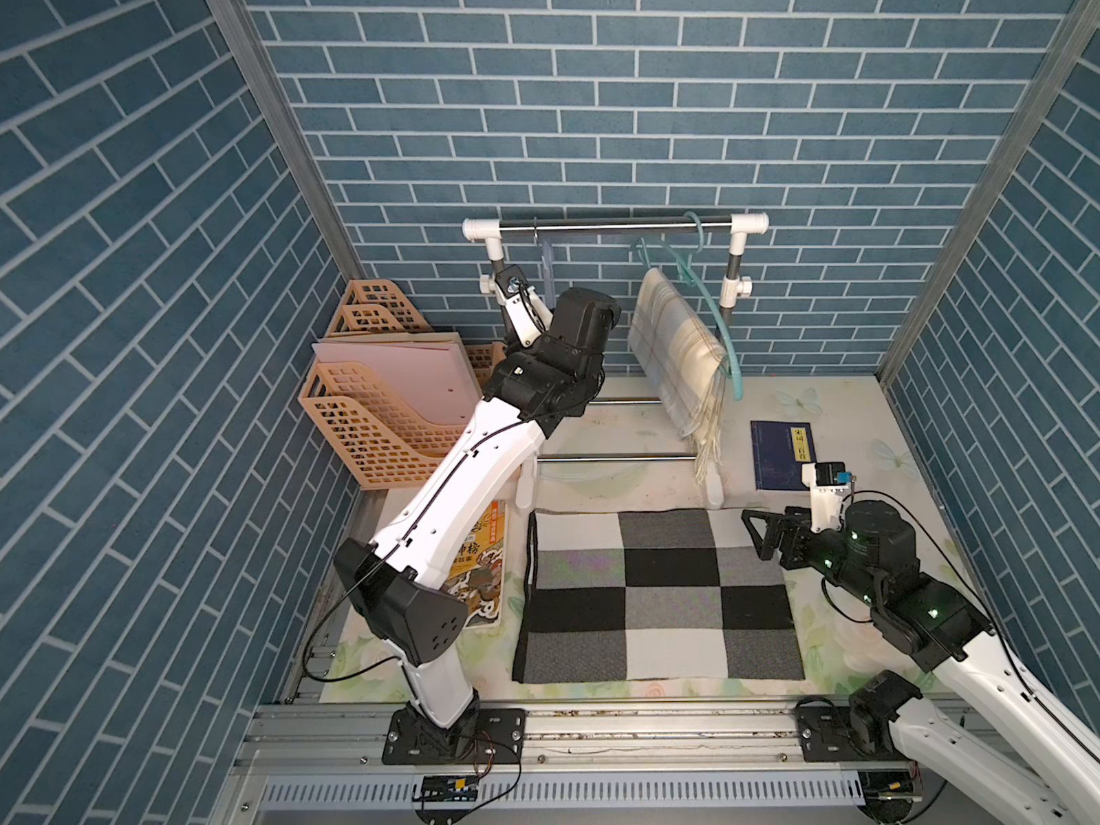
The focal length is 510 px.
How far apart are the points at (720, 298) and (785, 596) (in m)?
0.525
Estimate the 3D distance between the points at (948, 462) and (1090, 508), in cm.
31.6
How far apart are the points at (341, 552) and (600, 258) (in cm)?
75.6
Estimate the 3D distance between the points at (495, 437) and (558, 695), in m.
0.519
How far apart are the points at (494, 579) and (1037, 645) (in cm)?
90.7
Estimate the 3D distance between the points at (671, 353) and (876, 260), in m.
0.501
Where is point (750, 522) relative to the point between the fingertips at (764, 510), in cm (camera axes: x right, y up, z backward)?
-2.9, -1.1, 3.3
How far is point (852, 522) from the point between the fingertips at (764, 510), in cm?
19.7
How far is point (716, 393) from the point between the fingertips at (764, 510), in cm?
21.1
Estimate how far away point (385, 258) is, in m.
1.026
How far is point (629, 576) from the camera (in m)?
0.909
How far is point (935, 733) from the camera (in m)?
0.601
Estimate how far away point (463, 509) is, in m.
0.463
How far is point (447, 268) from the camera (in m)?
1.038
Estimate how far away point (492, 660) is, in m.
0.823
